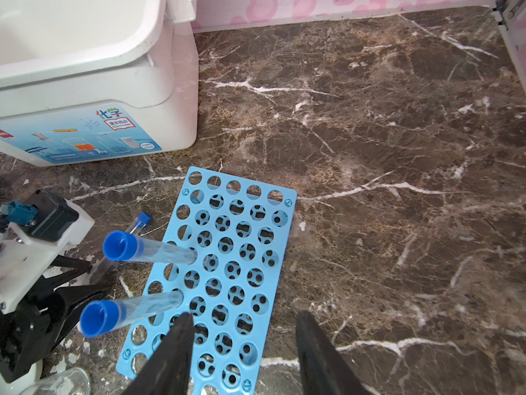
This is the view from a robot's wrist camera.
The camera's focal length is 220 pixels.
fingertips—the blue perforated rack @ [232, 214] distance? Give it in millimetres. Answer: 144 millimeters
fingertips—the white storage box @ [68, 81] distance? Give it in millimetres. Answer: 237 millimeters
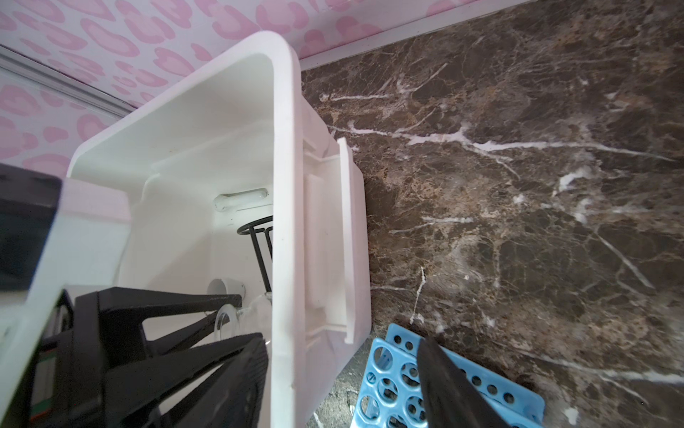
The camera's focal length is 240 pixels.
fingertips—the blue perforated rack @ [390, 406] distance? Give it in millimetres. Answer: 137 millimeters
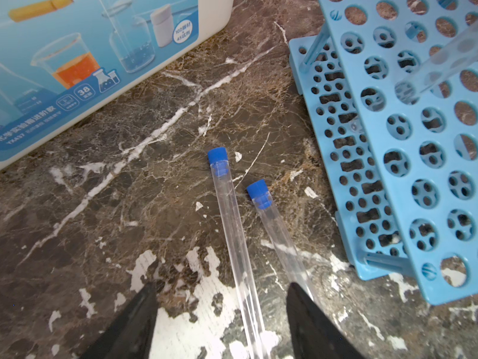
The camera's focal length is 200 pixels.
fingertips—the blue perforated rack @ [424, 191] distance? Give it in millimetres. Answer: 134 millimeters
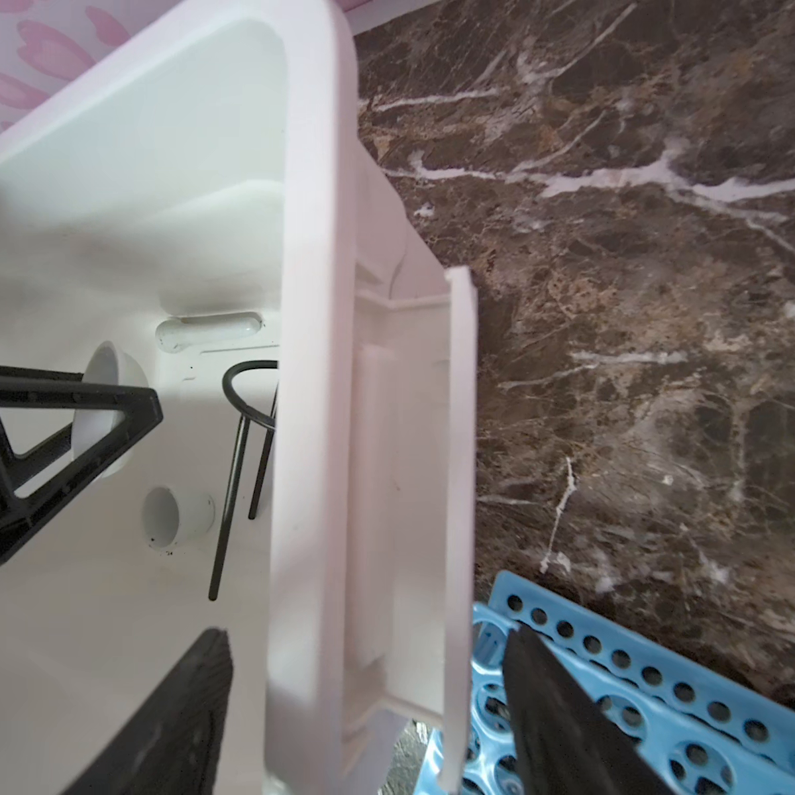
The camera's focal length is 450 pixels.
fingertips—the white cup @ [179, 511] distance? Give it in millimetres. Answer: 243 millimeters
